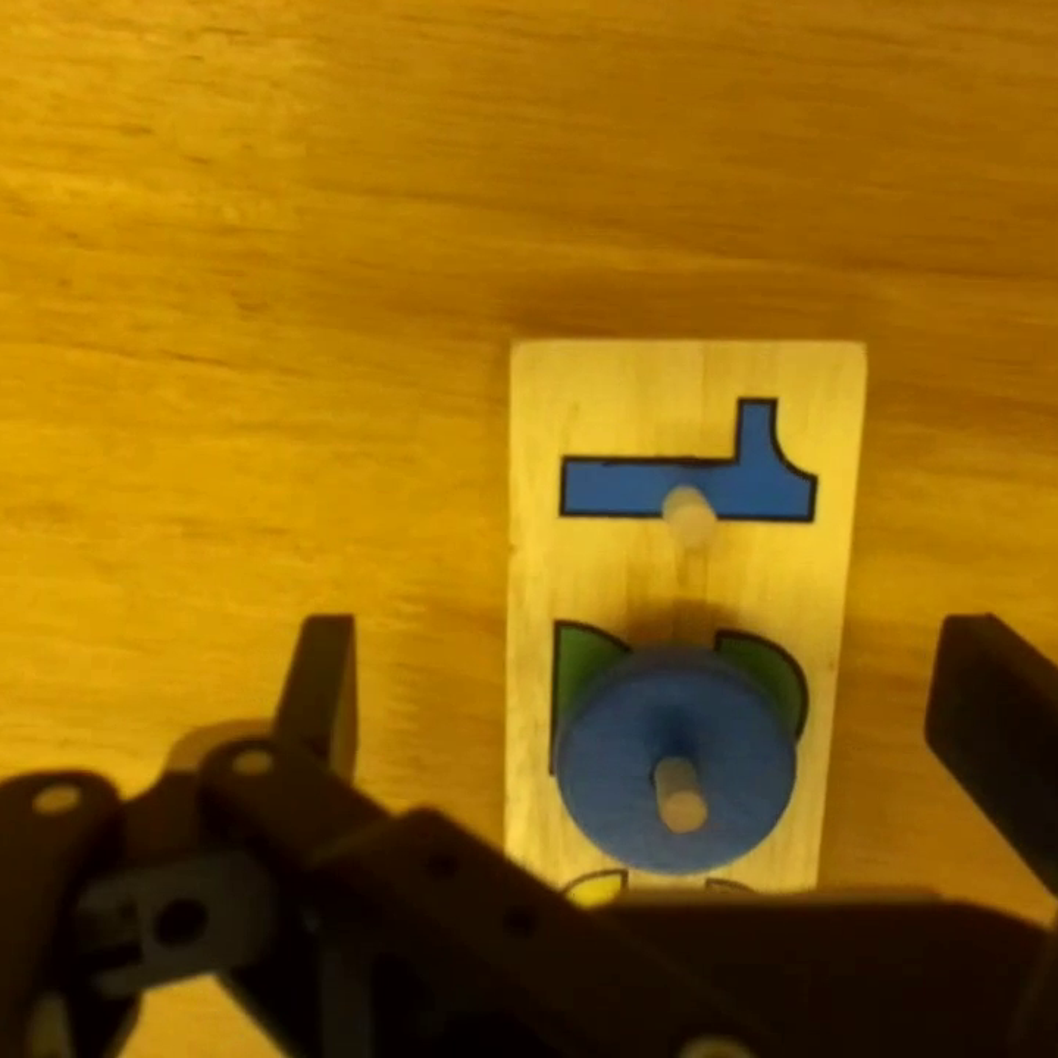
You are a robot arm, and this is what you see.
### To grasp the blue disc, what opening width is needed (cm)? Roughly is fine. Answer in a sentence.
The span of the blue disc from edge to edge is 4 centimeters.

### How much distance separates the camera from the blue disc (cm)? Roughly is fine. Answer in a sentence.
Seen from the camera, the blue disc lies at a depth of 17 centimeters.

